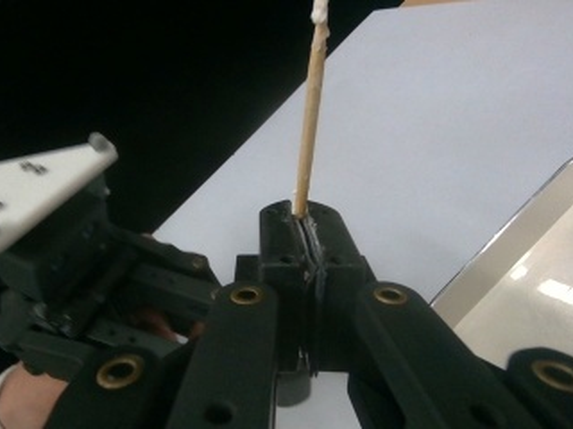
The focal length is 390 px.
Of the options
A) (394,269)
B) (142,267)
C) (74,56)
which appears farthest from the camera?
(74,56)

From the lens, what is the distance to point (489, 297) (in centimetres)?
19.9

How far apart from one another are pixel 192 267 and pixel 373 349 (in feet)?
0.416

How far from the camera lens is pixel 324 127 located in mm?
382

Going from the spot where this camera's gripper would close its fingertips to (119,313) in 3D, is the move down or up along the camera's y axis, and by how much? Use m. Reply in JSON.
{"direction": "down", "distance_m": 0.036}

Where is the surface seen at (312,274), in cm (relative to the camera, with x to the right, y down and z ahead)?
(0.5, 1.3, 8.5)

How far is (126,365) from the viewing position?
2.27 inches

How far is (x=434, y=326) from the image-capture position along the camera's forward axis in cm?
6.6

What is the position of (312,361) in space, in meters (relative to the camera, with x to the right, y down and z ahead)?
(0.006, 0.033, 0.088)

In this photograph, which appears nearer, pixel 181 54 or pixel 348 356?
pixel 348 356

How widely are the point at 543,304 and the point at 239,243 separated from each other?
0.743ft

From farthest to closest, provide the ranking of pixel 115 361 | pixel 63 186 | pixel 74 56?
pixel 74 56
pixel 63 186
pixel 115 361

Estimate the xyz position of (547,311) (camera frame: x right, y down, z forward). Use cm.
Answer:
(11.6, 4.4, 18.2)

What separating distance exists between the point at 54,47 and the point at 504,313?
0.863 m

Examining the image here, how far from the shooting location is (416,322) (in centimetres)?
6.7

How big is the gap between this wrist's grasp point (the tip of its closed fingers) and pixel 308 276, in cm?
2.9

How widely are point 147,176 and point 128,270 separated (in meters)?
0.757

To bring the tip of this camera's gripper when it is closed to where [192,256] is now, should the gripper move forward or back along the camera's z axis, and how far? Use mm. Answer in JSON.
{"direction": "forward", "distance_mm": 74}

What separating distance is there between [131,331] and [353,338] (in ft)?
0.343

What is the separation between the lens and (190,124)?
0.859m

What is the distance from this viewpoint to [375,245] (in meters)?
0.260

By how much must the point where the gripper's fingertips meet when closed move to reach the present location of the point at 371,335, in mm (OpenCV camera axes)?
(14, 12, -45)

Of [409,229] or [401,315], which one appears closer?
[401,315]

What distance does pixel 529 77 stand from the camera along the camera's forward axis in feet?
0.907

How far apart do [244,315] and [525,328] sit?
16.6 centimetres

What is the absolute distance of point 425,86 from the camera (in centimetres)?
33.4
